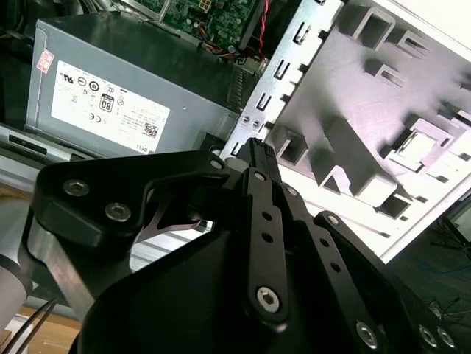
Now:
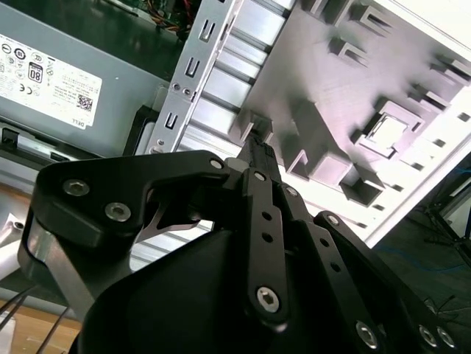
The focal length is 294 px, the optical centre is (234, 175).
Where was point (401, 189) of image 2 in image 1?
[425, 200]
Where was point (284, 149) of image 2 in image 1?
[314, 163]
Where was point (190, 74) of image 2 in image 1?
[261, 107]
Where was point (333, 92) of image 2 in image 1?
[365, 109]
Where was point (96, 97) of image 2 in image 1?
[161, 125]
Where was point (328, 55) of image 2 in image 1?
[363, 75]
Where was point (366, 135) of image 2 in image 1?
[396, 150]
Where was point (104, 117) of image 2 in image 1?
[168, 144]
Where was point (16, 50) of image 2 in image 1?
[91, 83]
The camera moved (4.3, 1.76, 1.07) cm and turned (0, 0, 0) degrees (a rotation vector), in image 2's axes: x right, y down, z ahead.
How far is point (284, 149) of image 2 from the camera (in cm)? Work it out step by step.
In image 1: (314, 163)
Lens distortion: small
Corrected for the turn = (314, 163) rotated by (0, 0, 0) degrees = (314, 163)
Disparity in x = 314 - 284 = 30 px
Pixels from centre = 314 - 234 = 80 px
Depth = (focal length · move right - pixels from centre · move ahead) / disparity = (294 · 4.3 - 80 · 1.07) / 30 = (1264.2 - 85.6) / 30 = 1178.6 / 30 = 39.3 cm
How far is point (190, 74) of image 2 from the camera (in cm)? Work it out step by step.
In image 1: (261, 107)
Lens distortion: small
Corrected for the turn = (261, 107) rotated by (0, 0, 0) degrees = (261, 107)
Disparity in x = 261 - 190 = 71 px
Pixels from centre = 261 - 234 = 27 px
Depth = (focal length · move right - pixels from centre · move ahead) / disparity = (294 · 4.3 - 27 · 1.07) / 71 = (1264.2 - 28.89) / 71 = 1235.31 / 71 = 17.4 cm
